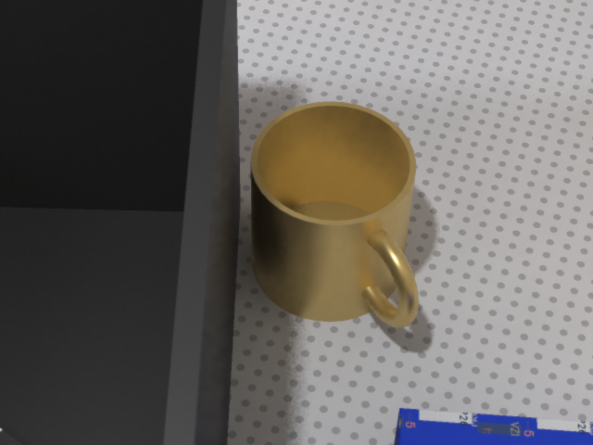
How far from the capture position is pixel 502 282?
724mm

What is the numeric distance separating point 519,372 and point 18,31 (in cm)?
30.2

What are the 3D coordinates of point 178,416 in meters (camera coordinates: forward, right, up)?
(0.414, -0.036, -0.060)

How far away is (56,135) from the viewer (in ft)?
2.295

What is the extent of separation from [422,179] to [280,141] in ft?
0.358

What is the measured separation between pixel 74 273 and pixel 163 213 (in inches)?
2.43

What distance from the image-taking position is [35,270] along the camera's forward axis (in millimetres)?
719

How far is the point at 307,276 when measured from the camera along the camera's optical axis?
0.678m

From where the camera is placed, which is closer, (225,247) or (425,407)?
(225,247)

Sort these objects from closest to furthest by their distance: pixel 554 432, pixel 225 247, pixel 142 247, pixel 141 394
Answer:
pixel 225 247, pixel 554 432, pixel 141 394, pixel 142 247

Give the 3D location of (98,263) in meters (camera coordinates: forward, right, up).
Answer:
(0.722, -0.106, -0.022)

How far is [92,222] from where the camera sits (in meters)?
0.740

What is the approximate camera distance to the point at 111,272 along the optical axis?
71.9cm

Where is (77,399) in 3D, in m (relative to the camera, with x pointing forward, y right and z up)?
(0.669, -0.109, -0.088)

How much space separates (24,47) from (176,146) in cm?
9.8

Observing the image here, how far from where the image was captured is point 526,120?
2.625 feet

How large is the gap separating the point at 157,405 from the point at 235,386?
0.135 feet

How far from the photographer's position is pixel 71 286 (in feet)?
2.337

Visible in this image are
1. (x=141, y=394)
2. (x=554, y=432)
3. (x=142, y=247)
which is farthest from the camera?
(x=142, y=247)

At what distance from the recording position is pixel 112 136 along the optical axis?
0.699m

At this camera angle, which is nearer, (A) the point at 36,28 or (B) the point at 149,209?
(A) the point at 36,28

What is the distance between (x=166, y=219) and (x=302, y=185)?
78 mm

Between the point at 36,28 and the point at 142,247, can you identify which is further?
the point at 142,247
